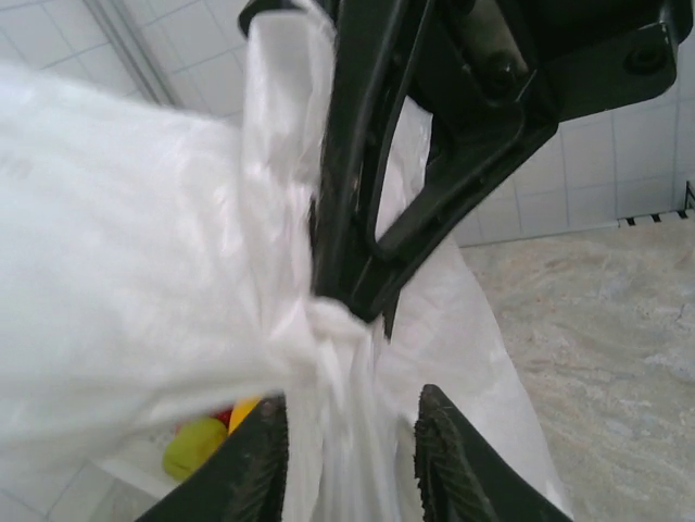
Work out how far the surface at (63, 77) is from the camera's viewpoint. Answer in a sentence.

In camera coordinates, the surface at (63, 77) has a depth of 57.3 centimetres.

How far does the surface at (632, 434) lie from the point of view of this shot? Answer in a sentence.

The surface at (632, 434) appears at a camera distance of 36.7 centimetres.

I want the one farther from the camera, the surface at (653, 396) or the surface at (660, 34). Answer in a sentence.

When the surface at (653, 396) and the surface at (660, 34) are compared by camera distance, the farther is the surface at (653, 396).

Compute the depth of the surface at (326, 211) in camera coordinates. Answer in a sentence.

The surface at (326, 211) appears at a camera distance of 7.8 centimetres.

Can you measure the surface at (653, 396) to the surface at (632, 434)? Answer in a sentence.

The real-world distance between the surface at (653, 396) and the surface at (632, 434) is approximately 4.6 centimetres.

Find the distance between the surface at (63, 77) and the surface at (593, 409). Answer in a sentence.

The vector from the surface at (63, 77) to the surface at (593, 409) has a length of 75.1 centimetres.

